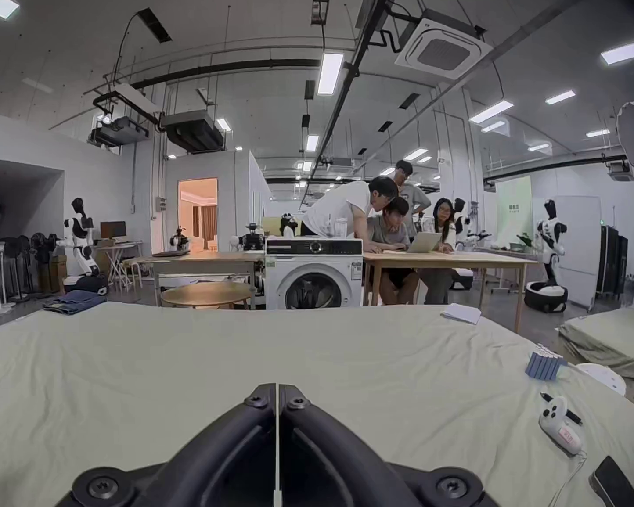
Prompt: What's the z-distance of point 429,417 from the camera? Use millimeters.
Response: 351

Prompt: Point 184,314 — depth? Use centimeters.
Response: 86.1

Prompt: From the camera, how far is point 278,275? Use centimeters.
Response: 144.2

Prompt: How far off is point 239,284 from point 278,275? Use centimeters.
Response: 77.0

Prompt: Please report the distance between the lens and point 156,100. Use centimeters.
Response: 450.5

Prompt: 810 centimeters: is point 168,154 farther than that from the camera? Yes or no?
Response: No.

